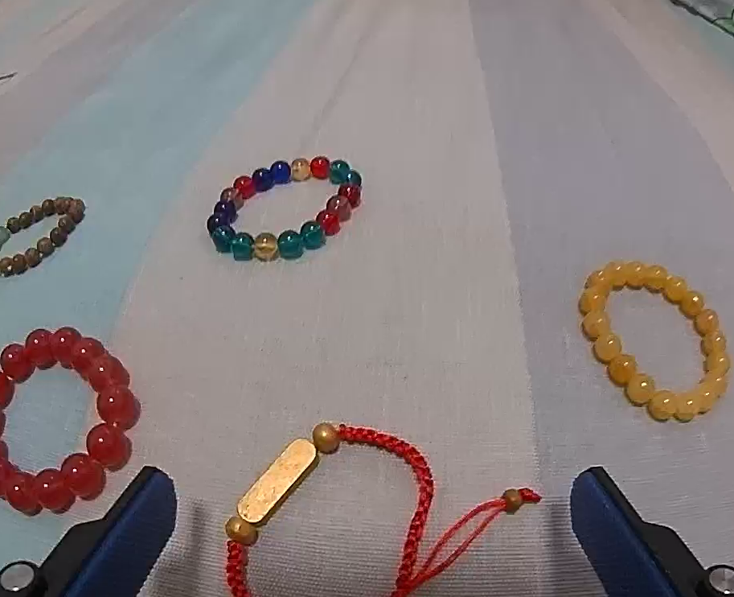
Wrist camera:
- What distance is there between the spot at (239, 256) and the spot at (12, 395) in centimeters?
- 10.8 cm.
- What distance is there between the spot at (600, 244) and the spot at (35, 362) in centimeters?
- 23.3 cm.
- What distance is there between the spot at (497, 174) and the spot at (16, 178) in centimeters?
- 28.2 cm.
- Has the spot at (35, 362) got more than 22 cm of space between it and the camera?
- No.
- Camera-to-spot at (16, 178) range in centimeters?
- 24.8 cm.
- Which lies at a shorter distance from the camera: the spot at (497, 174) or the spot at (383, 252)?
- The spot at (383, 252).
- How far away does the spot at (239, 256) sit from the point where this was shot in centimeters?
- 18.8 cm.
